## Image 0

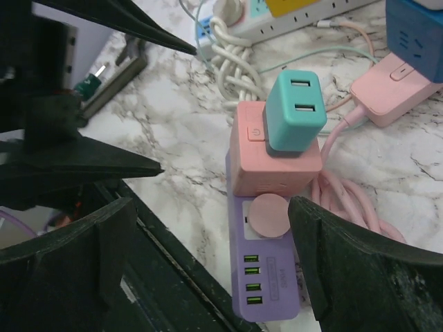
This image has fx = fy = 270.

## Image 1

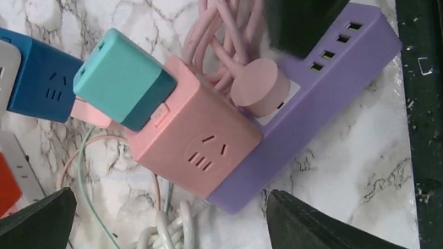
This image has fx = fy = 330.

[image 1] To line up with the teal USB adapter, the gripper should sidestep left.
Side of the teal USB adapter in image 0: right.
